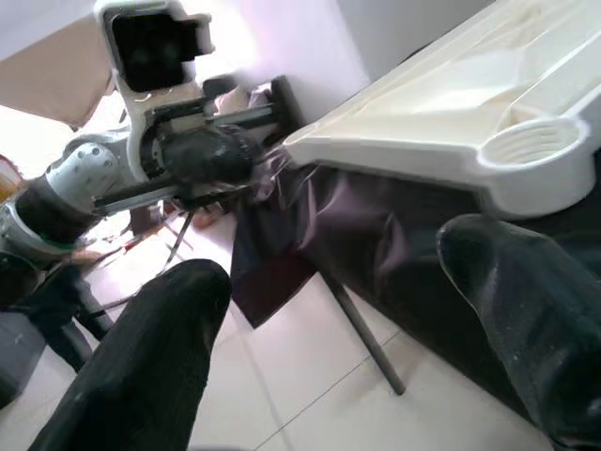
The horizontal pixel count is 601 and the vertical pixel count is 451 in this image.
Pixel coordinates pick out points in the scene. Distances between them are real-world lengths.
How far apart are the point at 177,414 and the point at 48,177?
0.925 ft

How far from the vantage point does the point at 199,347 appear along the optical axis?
0.264 feet

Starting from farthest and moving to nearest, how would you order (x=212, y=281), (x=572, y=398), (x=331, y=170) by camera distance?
(x=331, y=170), (x=212, y=281), (x=572, y=398)

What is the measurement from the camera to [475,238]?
3.46 inches

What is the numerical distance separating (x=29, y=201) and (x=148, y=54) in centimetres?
17.5

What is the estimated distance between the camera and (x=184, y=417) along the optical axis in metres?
0.074

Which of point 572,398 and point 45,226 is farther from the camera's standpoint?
point 45,226

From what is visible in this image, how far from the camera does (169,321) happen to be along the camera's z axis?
0.230 feet

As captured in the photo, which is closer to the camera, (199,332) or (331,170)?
(199,332)

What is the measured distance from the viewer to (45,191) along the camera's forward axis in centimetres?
28.8

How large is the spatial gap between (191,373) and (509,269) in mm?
67

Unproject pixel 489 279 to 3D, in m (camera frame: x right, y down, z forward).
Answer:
(0.040, 0.013, 0.081)

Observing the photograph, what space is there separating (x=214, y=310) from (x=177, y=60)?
0.568 ft

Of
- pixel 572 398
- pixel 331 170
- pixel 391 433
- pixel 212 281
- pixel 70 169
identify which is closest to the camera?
pixel 572 398

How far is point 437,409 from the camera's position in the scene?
0.863 meters

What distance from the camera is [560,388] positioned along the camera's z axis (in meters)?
0.062

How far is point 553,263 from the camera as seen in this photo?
68mm

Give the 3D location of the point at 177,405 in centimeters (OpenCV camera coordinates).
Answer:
(-2.3, 3.5, 7.2)

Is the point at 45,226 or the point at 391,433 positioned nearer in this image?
the point at 45,226

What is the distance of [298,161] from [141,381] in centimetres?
46.9

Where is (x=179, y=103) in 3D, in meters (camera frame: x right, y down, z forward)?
(-0.070, -0.067, 0.219)

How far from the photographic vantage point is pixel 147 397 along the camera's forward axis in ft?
0.205
